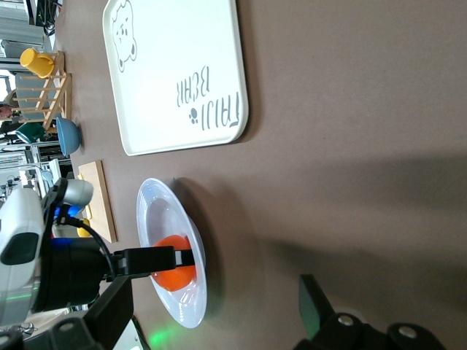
- Would the plate seen at (163, 218) be right of centre in a horizontally flipped copy of this image?
- Yes.
- With the gripper at the image centre, which of its sides is less likely to bump the plate seen at (163, 218), right or left?
- Right.
